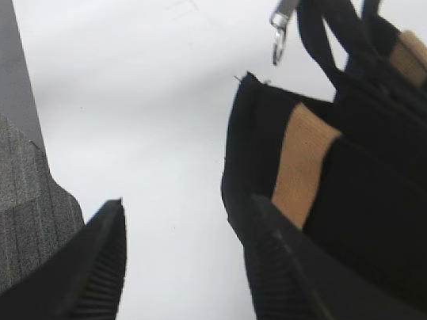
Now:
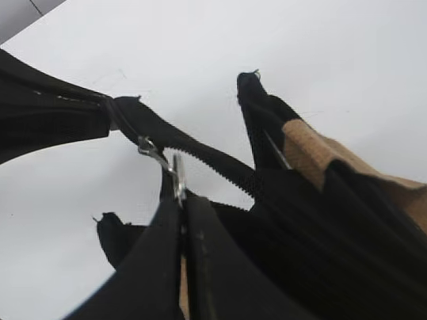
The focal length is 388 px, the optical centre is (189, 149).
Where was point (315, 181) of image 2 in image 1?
[419, 76]
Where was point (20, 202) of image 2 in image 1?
[91, 98]
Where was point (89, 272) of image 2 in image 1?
[151, 164]
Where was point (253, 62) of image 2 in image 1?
hidden
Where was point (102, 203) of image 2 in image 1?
[169, 112]
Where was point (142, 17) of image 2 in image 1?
out of view
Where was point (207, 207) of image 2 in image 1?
on the gripper
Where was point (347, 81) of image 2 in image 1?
hidden
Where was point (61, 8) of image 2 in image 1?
out of view
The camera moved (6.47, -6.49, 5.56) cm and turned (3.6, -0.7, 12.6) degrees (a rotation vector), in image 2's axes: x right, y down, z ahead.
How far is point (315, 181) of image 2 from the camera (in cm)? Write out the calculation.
Match in image 1: (419, 76)
Lens distortion: small
With the camera's turn undone = (419, 76) rotated by (-3.6, 0.7, -12.6) degrees = (403, 52)
Disparity in y = 52 - 181 = -129 px
Pixels from centre = 52 - 149 = -97 px
Depth = (focal length * move down - pixels from centre * move ahead) / disparity = (388 * (-6.49) - (-97) * 5.56) / (-129) = (-2518.12 - (-539.32)) / (-129) = -1978.8 / (-129) = 15.3 cm
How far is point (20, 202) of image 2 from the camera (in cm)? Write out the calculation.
Match in image 1: (91, 98)
Lens distortion: small
With the camera's turn undone = (91, 98) rotated by (-3.6, 0.7, -12.6) degrees = (90, 144)
Disparity in x = 90 - 20 = 70 px
Pixels from centre = 90 - 189 = -99 px
Depth = (focal length * move right - pixels from centre * move ahead) / disparity = (388 * 6.47 - (-99) * 5.56) / 70 = (2510.36 - (-550.44)) / 70 = 3060.8 / 70 = 43.7 cm
